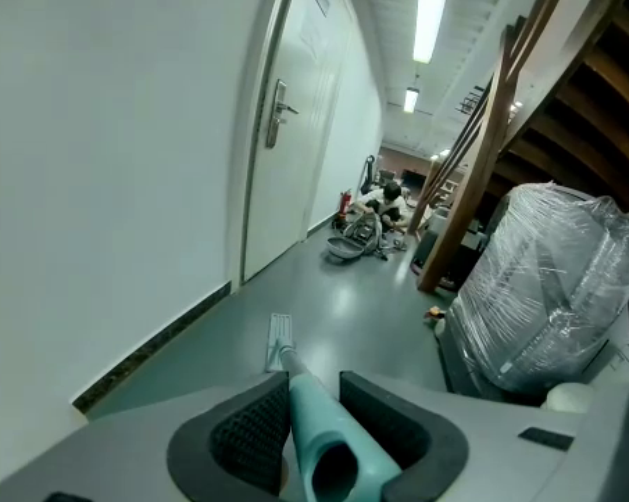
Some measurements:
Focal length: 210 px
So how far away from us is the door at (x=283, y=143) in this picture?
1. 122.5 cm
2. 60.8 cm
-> 1
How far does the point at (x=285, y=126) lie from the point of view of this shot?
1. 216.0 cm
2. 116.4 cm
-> 2
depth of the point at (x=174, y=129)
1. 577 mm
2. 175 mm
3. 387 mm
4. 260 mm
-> 1
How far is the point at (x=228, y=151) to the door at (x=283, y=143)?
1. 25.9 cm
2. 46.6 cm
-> 2
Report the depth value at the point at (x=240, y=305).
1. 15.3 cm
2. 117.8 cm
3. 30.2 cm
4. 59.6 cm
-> 2
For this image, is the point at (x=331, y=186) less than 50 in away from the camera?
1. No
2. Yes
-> 1
